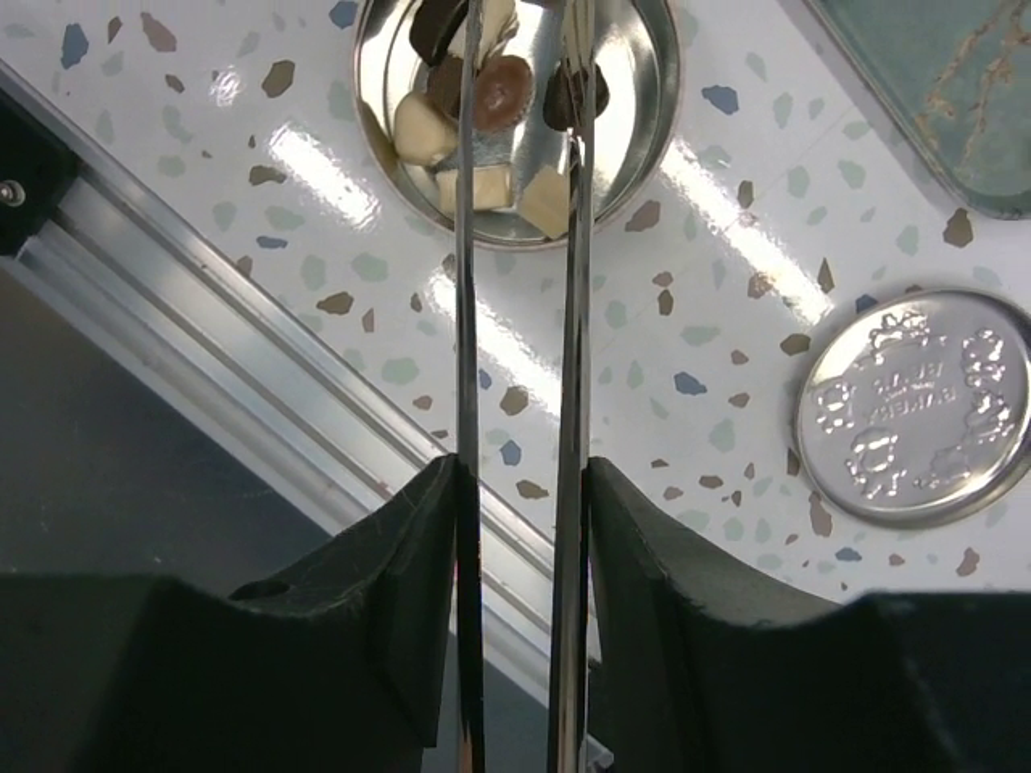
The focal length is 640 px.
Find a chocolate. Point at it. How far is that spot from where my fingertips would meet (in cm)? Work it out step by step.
Where the fingertips would meet: at (522, 472), depth: about 14.9 cm
Chocolate: at (503, 92), depth: about 28.3 cm
Forward = object depth - fingertip depth = 28.3 - 14.9 = 13.4 cm
Right of the fingertips: about -1.0 cm
Down from the fingertips: about -15.4 cm
Total distance = sqrt(forward^2 + right^2 + down^2) = sqrt(13.4^2 + (-1.0)^2 + (-15.4)^2) = 20.4 cm
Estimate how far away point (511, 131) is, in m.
0.307
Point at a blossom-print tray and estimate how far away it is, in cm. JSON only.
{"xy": [946, 63], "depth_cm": 29.5}
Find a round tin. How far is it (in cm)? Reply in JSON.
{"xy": [910, 419], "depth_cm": 35.1}
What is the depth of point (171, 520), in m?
0.381
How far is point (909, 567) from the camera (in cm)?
38.0
